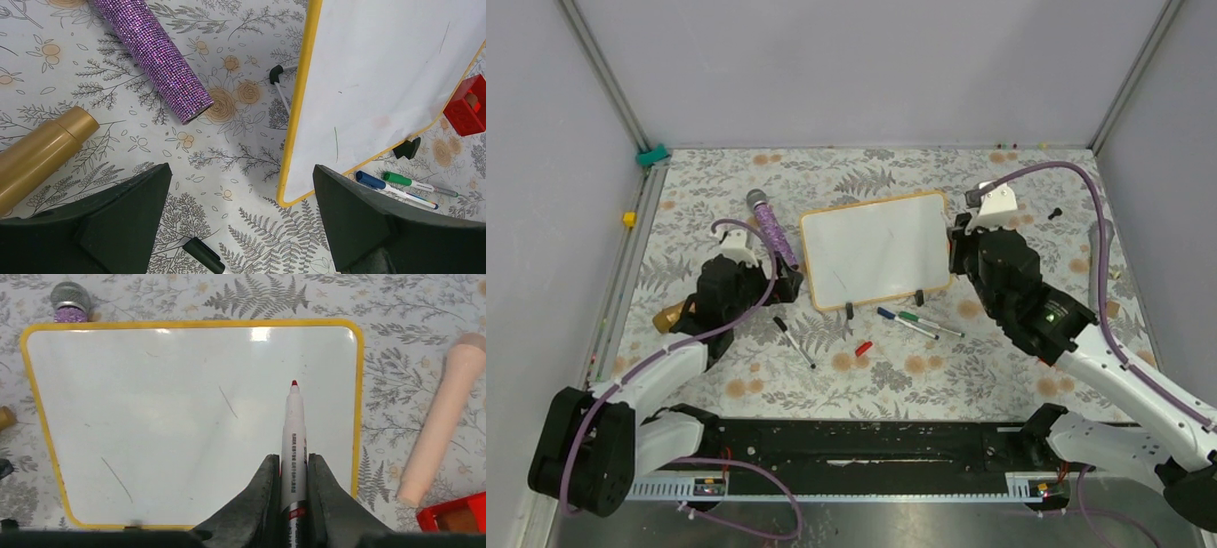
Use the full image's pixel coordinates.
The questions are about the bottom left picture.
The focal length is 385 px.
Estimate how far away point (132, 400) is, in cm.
34.8
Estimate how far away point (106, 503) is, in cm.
38.9
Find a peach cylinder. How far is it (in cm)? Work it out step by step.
Position in the image: (444, 417)
Endpoints: (428, 412), (457, 426)
Size in pixels = √((457 - 428)² + (426 - 412)²) = 32 px
Actual size ≈ 3.5 cm
Distance = focal length · actual size / size in pixels = 385 · 3.5 / 32 = 42.1 cm
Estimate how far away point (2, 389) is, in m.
0.51
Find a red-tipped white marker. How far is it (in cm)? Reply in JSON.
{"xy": [293, 422], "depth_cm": 14.9}
